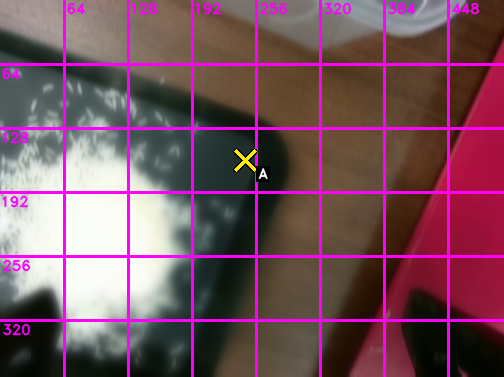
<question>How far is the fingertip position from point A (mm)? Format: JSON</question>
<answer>{"estimate_mm": 127}</answer>
